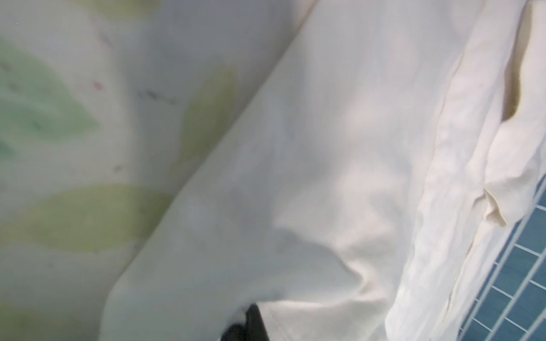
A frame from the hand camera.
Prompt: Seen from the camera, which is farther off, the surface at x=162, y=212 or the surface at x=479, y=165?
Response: It would be the surface at x=479, y=165.

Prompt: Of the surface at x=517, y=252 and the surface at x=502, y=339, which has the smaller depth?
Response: the surface at x=517, y=252

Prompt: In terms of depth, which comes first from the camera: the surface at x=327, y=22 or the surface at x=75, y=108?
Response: Looks like the surface at x=75, y=108.

